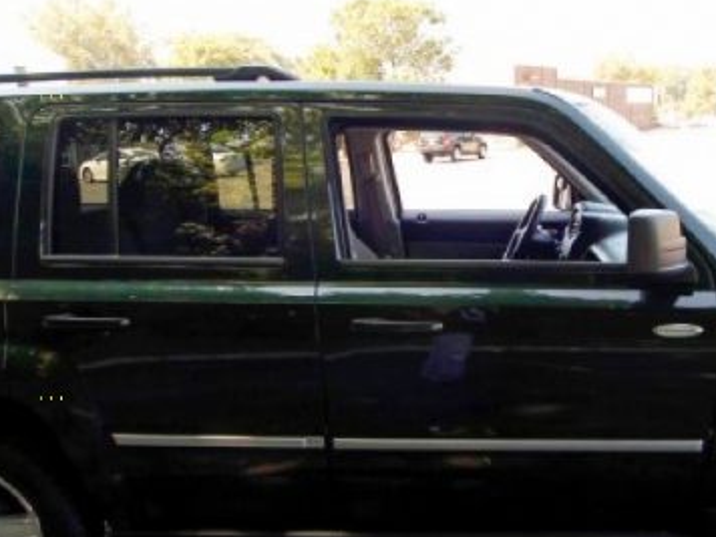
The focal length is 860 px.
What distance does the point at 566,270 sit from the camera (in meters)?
2.74

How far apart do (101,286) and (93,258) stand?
0.11m

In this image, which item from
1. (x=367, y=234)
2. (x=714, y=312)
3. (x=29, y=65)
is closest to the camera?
(x=714, y=312)

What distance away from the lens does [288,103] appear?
2.93 metres

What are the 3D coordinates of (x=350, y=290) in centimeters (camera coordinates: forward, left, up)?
(281, 2, -7)

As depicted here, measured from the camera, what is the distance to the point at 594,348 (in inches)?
106

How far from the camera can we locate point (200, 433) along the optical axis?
9.68ft

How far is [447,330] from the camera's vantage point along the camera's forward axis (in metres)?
2.75

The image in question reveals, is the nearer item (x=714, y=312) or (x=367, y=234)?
(x=714, y=312)

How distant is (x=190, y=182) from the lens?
9.87 ft

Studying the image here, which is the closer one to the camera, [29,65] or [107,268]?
[107,268]

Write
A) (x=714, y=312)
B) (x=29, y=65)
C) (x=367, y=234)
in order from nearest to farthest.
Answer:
(x=714, y=312) < (x=367, y=234) < (x=29, y=65)

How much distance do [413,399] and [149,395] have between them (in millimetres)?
882

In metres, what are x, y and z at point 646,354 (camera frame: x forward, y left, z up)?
(2.68, -0.93, -0.28)

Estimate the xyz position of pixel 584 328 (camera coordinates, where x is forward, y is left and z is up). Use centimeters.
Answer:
(269, -73, -19)

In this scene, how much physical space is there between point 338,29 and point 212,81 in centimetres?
5251

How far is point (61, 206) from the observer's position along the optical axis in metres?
3.04

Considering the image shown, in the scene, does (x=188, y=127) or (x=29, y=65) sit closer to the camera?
(x=188, y=127)

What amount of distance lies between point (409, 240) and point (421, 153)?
19.8 inches

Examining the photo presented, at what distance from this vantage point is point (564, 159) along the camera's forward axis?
2.93 metres

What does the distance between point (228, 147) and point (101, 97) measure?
462mm

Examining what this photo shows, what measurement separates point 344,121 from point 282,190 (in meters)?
0.31

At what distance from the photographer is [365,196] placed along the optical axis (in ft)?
11.8
